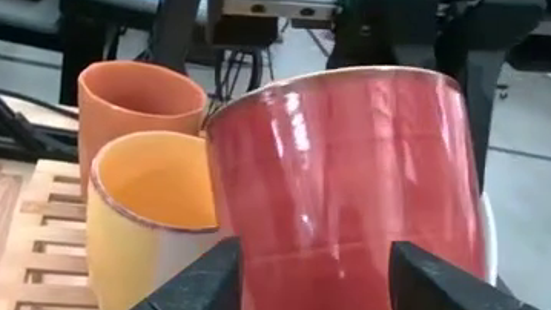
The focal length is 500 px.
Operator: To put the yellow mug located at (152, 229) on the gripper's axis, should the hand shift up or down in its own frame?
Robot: down
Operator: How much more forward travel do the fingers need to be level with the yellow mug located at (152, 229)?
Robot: 0.102 m
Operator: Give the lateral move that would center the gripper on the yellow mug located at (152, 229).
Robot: 0.063 m to the left
